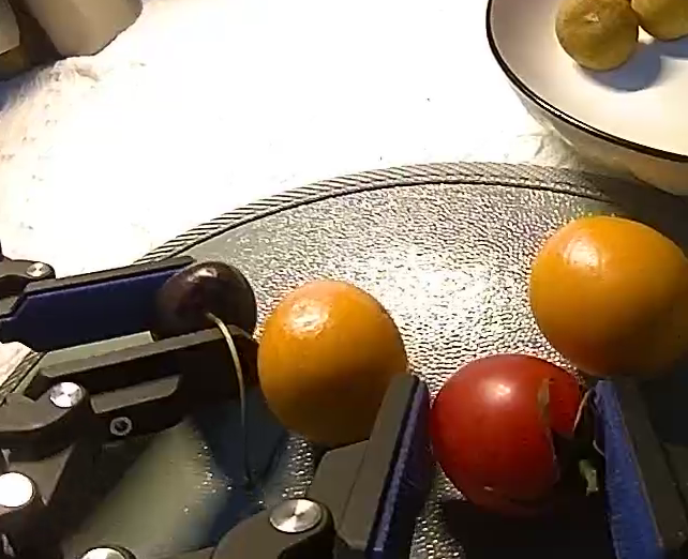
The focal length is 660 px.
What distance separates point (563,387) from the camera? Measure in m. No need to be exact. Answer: Roughly 0.11 m from the viewpoint.
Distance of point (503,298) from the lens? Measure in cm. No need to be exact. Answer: It's about 16 cm away.
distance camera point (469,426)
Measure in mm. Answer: About 110 mm.
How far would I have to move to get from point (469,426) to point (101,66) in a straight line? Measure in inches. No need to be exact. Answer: They're about 13 in apart.
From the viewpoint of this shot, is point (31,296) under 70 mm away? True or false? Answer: false
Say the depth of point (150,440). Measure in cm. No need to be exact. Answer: Roughly 18 cm.
